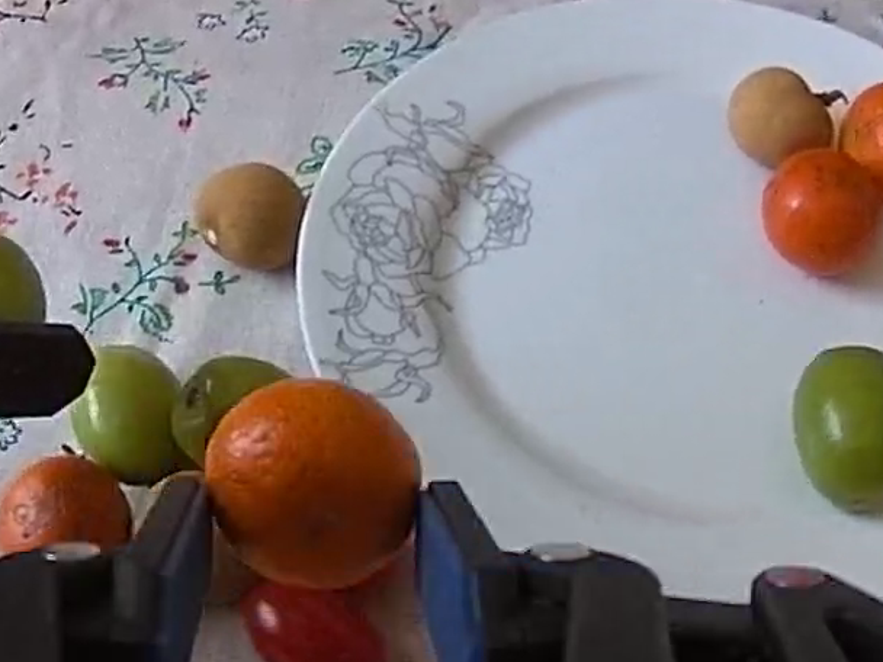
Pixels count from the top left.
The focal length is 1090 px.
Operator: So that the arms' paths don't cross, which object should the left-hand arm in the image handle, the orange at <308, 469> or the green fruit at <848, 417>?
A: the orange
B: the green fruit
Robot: A
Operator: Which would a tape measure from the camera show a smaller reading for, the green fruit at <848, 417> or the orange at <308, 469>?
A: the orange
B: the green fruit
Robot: A
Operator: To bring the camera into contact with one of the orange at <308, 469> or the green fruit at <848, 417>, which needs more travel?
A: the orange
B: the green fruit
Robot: B
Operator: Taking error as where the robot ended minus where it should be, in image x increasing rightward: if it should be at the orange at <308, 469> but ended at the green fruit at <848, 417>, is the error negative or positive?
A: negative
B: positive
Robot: B
